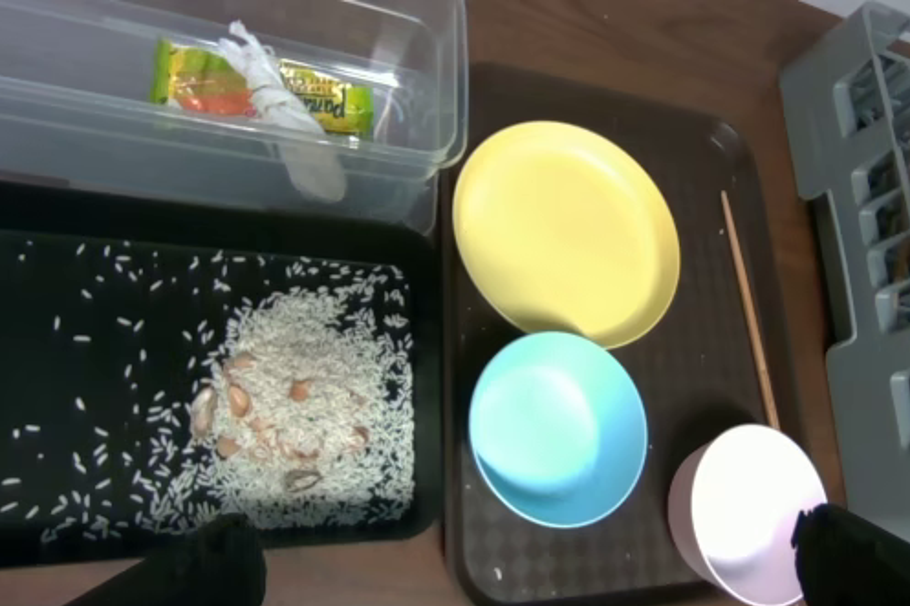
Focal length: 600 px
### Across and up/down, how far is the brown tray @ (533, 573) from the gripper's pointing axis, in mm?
6 millimeters to the right, 233 millimeters down

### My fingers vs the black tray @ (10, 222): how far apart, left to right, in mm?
278 millimeters to the left

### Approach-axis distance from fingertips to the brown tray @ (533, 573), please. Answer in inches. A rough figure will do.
8 inches

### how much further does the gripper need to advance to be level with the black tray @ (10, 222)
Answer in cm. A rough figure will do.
24 centimeters

